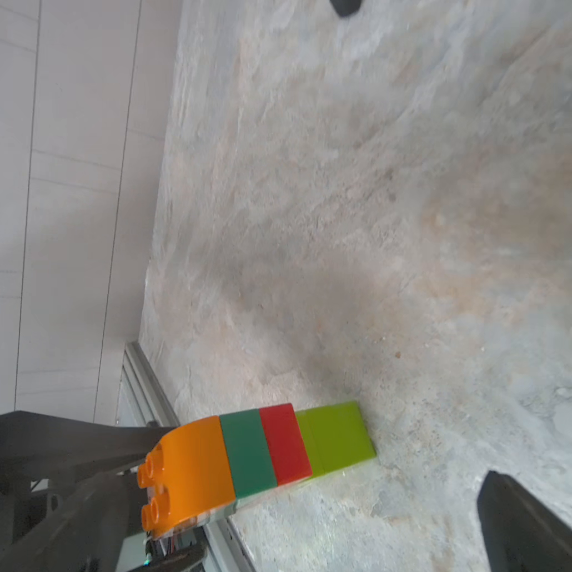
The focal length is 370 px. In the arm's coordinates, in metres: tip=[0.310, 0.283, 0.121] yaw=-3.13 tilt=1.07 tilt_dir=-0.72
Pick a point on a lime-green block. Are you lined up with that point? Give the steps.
Lime-green block: at (335, 437)
Spot straight below the gripper: (505, 430)
Error right in the picture: about -0.080 m
Error up in the picture: about -0.014 m
Picture right, in the arm's axes = (cos(yaw), sin(yaw)) = (cos(-3.13), sin(-3.13)) = (-1.000, -0.012)
Picture up, in the arm's axes = (-sin(yaw), cos(yaw)) = (0.012, -1.000)
Move = error right * picture right + error up * picture up = -0.080 * (-1.000, -0.012) + (-0.014) * (0.012, -1.000) = (0.080, 0.015) m
Target = tip + move = (0.310, 0.283) + (0.080, 0.015) = (0.390, 0.298) m
Distance to move = sqrt(0.080^2 + 0.015^2) = 0.081 m
Lined up (within 0.02 m)? 0.081 >= 0.02, so no
